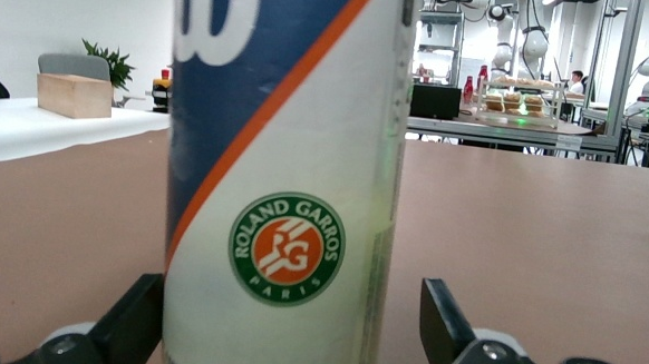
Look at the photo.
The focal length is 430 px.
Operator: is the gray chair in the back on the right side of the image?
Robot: No, the gray chair is on the left side.
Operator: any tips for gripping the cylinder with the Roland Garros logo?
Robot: Center the jaws on either side of it and close gently so its wall doesn't get dented.
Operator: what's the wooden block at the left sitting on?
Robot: The wooden block is sitting on a white-topped table.
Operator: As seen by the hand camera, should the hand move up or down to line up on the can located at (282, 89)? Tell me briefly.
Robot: Up, as the camera sees it.
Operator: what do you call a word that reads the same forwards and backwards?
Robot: a palindrome
